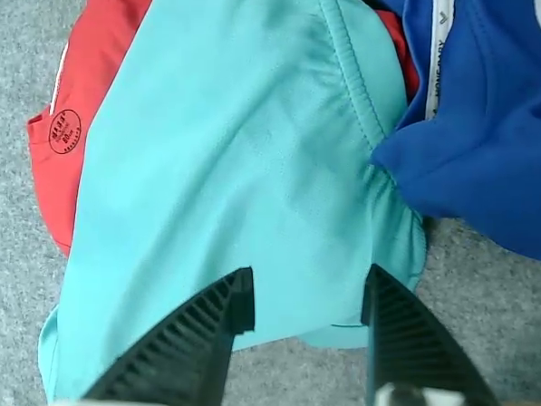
<question>Which is farther out, point 212,158 or the red shirt at 89,110?</question>
<answer>red shirt at 89,110</answer>
<question>Which is farther out, the teal shirt at 234,172 or point 301,353?</question>
<answer>point 301,353</answer>
<question>Which is farther out, point 55,174 or point 479,19?</question>
<answer>point 55,174</answer>
<question>Which is farther out, point 341,390 or point 463,34?</question>
<answer>point 341,390</answer>
<question>How far away from the viewer does point 107,293 sit? I need it in cm.</question>
<answer>20.9</answer>
